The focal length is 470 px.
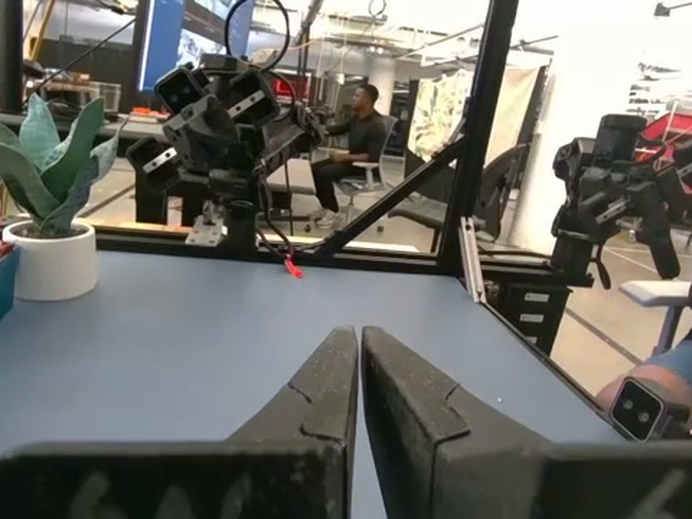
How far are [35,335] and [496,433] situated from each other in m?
0.504

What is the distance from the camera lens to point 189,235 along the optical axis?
0.767m

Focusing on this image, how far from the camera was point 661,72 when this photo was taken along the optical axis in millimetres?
3678

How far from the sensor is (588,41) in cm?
374.3

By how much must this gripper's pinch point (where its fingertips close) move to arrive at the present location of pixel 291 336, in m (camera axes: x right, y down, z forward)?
(-0.064, 0.066, 0.408)

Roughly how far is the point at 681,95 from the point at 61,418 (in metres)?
4.534

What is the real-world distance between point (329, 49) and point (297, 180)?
3261 millimetres

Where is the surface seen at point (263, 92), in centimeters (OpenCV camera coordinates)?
(-9.6, -19.1, 53.3)

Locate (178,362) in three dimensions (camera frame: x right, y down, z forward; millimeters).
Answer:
(-160, 98, 433)

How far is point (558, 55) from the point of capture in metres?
3.835

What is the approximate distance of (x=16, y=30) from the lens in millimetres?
995

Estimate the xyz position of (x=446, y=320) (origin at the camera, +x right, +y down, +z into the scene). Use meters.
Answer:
(0.133, 0.082, 0.636)

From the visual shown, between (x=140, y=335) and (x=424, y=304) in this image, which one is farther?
(x=424, y=304)

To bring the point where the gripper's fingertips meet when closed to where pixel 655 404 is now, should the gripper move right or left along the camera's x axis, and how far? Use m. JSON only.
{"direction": "right", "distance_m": 0.262}

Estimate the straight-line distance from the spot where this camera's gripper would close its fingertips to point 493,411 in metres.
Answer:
0.046

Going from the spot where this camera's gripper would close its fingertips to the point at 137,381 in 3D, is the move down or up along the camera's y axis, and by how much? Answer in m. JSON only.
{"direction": "down", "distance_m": 0.086}

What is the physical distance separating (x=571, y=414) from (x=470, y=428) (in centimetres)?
45.7

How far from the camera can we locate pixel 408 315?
63.2 cm

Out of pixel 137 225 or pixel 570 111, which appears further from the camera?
pixel 570 111

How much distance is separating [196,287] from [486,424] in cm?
59.1

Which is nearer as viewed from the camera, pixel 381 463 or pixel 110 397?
pixel 381 463

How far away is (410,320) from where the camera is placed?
2.022 feet

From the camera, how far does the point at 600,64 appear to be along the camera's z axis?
3748 mm

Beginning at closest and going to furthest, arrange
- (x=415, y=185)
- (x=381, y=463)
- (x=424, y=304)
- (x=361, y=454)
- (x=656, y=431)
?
1. (x=381, y=463)
2. (x=361, y=454)
3. (x=656, y=431)
4. (x=424, y=304)
5. (x=415, y=185)

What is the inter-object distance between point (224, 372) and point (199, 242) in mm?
372

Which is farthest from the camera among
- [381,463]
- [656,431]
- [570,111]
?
[570,111]

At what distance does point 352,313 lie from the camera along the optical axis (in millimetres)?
609
